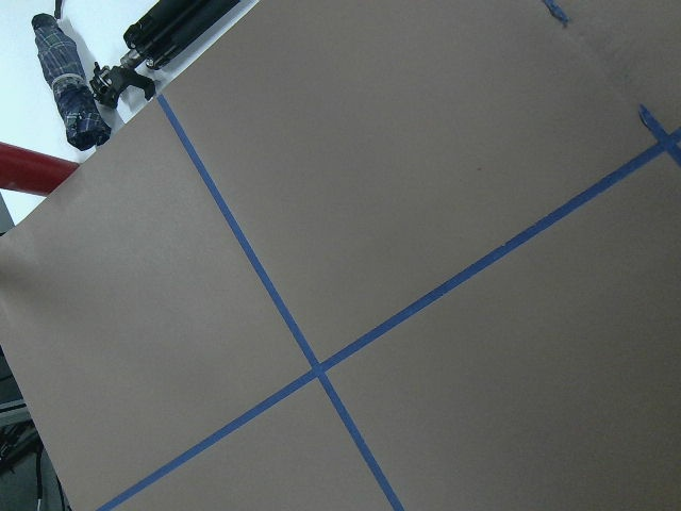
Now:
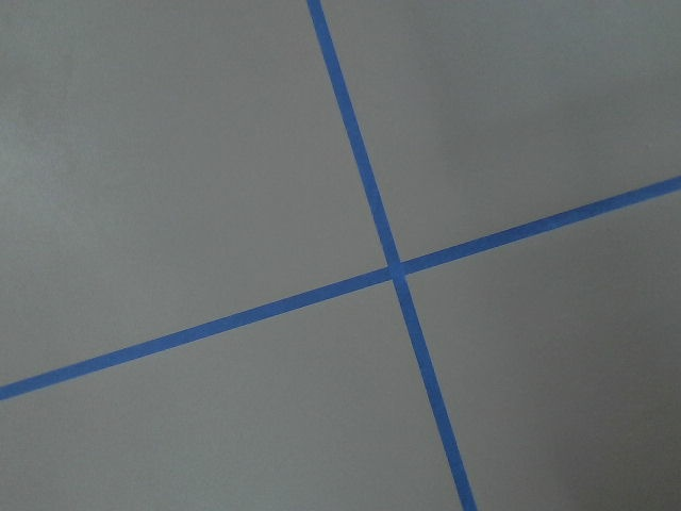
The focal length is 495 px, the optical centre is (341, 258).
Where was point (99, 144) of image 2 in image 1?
[136, 334]
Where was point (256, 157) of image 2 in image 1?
[219, 317]
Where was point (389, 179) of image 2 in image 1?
[299, 309]
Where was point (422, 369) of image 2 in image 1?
[353, 434]
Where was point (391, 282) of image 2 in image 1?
[317, 379]
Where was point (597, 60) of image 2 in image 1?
[409, 186]
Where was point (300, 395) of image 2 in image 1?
[283, 467]
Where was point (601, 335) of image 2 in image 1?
[468, 383]
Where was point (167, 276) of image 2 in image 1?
[190, 406]
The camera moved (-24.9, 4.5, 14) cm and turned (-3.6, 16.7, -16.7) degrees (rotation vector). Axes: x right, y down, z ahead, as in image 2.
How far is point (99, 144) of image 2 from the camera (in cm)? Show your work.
In image 1: (136, 334)
Lens distortion: small
Corrected for the turn = (136, 334) rotated by (3.6, -16.7, 16.7) degrees = (-71, 217)
Parallax in x = -71 - 99 = -170 px
Pixels from centre = -71 - 341 = -412 px
Depth = (focal length · move right - pixels from centre · move ahead) / parallax = (495 · (-24.9) - (-412) · 14) / (-170) = (-12325.5 - (-5768)) / (-170) = -6557.5 / (-170) = 38.6 cm
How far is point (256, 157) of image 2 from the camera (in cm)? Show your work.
In image 1: (219, 317)
Lens distortion: small
Corrected for the turn = (219, 317) rotated by (3.6, -16.7, 16.7) degrees = (42, 226)
Parallax in x = 42 - 256 = -214 px
Pixels from centre = 42 - 341 = -299 px
Depth = (focal length · move right - pixels from centre · move ahead) / parallax = (495 · (-24.9) - (-299) · 14) / (-214) = (-12325.5 - (-4186)) / (-214) = -8139.5 / (-214) = 38.0 cm
